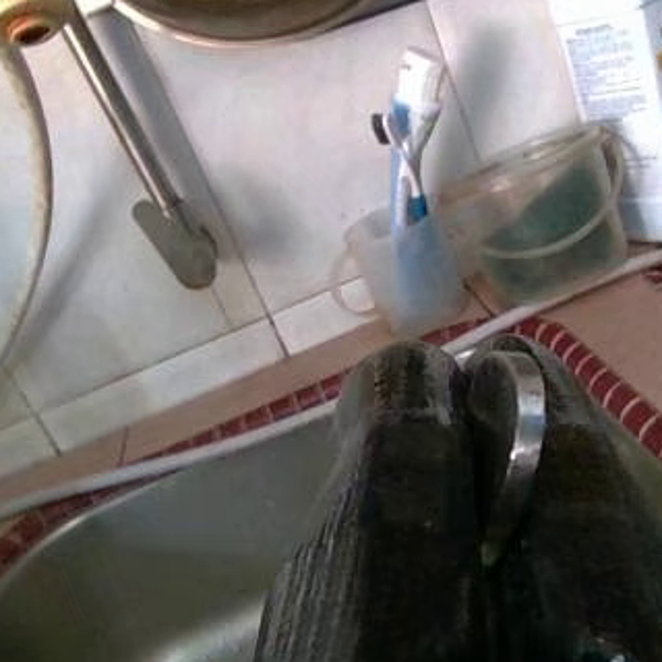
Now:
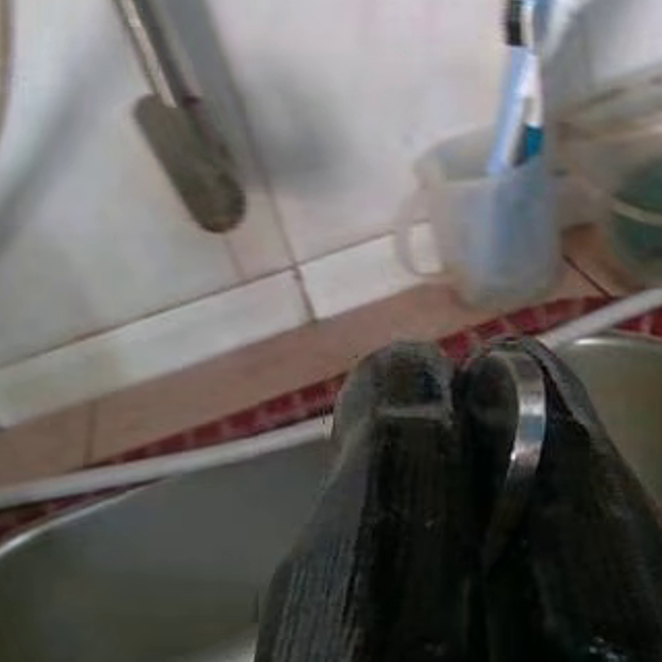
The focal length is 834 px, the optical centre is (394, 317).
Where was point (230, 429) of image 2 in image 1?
[220, 433]
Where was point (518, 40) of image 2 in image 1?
[386, 140]
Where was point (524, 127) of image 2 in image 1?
[408, 198]
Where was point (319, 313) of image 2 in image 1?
[290, 350]
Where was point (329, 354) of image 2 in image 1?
[297, 377]
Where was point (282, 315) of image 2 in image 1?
[263, 353]
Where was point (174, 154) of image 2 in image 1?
[162, 237]
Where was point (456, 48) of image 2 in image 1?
[369, 147]
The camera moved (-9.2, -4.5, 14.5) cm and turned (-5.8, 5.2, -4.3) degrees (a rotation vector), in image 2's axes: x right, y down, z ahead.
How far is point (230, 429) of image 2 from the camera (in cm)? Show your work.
Same point in image 1: (220, 433)
Lens distortion: small
With the camera's turn undone = (220, 433) rotated by (5.8, -5.2, 4.3) degrees = (136, 333)
Shift in y = 333 − 429 = -96 px
Pixels from centre = 333 − 317 = 16 px
Depth = (focal length × move down − pixels from centre × move ahead) ÷ shift = (834 × (-4.5) − 16 × 14.5) ÷ (-96) = (-3753 − 232) ÷ (-96) = -3985 ÷ (-96) = 41.5 cm
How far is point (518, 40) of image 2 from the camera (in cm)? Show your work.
Same point in image 1: (386, 140)
Lens distortion: small
With the camera's turn undone = (386, 140) rotated by (5.8, -5.2, 4.3) degrees = (326, 46)
Shift in x = 326 − 518 = -192 px
Pixels from centre = 326 − 394 = -68 px
Depth = (focal length × move right − pixels from centre × move ahead) ÷ shift = (834 × (-9.2) − (-68) × 14.5) ÷ (-192) = (-7672.8 − (-986)) ÷ (-192) = -6686.8 ÷ (-192) = 34.8 cm
